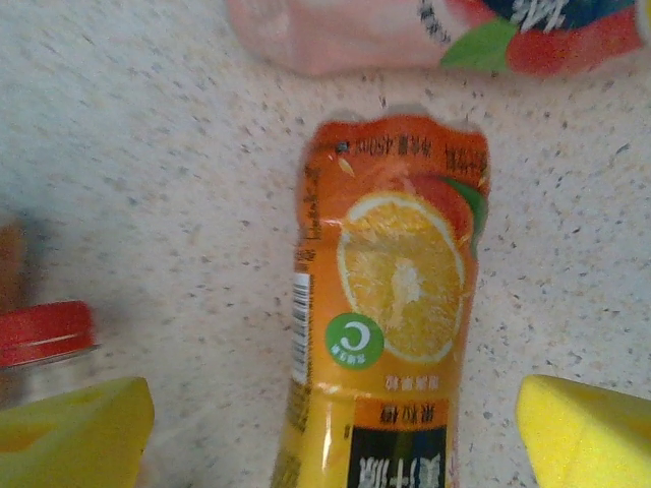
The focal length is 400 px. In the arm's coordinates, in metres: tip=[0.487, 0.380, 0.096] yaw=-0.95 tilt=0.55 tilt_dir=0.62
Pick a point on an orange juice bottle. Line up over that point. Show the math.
Orange juice bottle: at (392, 306)
Going straight down, the gripper lands at: (332, 378)
Gap right in the image ≈ 0.016 m
Gap up in the image ≈ 0.019 m
Image right, in the arm's axes = (cos(yaw), sin(yaw)) = (cos(-0.95), sin(-0.95)) = (0.582, -0.813)
Image up, in the arm's axes = (-sin(yaw), cos(yaw)) = (0.813, 0.582)
Move = gap right × image right + gap up × image up = 0.016 × (0.582, -0.813) + 0.019 × (0.813, 0.582) = (0.025, -0.002) m
Goal = tip + move = (0.487, 0.380) + (0.025, -0.002) = (0.512, 0.378) m
Length of the move = √(0.025² + (-0.002)²) = 0.025 m
Lined up before moving (within 0.02 m)? 0.025 ≥ 0.02, so no
